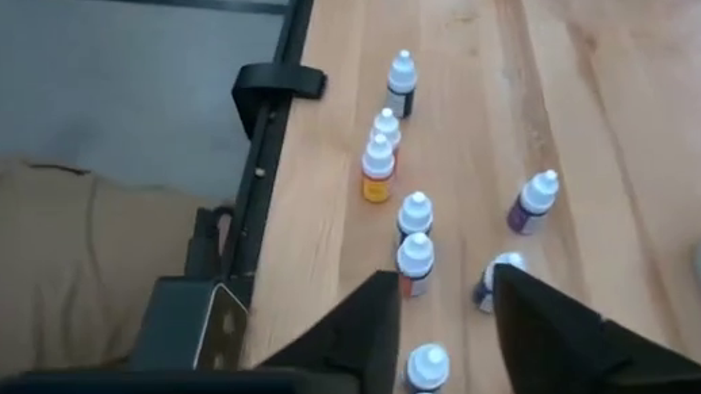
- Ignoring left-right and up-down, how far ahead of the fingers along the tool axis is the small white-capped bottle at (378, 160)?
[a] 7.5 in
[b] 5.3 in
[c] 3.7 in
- [b]
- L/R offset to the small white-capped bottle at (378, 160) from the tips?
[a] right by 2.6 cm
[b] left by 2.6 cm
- [b]
